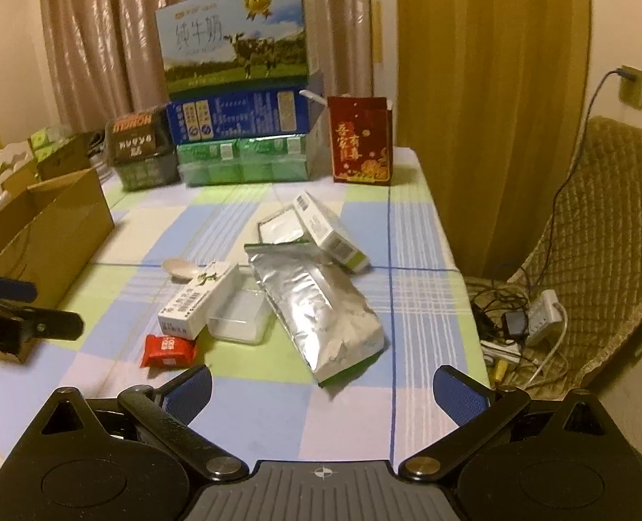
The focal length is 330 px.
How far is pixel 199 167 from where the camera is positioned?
0.636 meters

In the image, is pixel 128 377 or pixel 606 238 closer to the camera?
pixel 128 377

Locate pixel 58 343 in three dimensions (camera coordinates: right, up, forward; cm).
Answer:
(-35.0, -10.2, 34.2)

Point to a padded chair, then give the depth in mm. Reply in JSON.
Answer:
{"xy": [614, 254], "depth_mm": 489}

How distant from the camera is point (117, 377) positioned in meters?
0.303

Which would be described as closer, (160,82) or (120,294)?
(120,294)

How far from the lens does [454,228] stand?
902 mm

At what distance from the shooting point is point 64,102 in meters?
1.459

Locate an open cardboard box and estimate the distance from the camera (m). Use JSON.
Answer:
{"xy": [46, 241], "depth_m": 0.379}

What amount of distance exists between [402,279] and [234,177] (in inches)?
16.04

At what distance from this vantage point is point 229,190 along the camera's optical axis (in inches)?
25.22

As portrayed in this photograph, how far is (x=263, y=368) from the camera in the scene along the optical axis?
0.314 metres

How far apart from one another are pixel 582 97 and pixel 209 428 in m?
1.024

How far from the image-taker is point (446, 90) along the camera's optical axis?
0.674 m

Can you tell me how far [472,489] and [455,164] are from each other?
2.799 ft

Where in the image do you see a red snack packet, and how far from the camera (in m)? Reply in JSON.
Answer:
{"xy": [168, 350], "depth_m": 0.306}

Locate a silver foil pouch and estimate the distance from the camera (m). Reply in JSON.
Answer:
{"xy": [318, 308], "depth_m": 0.304}

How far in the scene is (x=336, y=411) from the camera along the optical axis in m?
0.270

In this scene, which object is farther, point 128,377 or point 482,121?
point 482,121

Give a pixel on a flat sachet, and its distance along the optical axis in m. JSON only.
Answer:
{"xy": [278, 227], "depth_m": 0.450}

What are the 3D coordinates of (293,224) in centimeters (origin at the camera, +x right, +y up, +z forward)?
(-3.6, 4.8, 44.8)

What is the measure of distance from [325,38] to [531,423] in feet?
5.243

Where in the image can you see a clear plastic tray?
(239, 320)
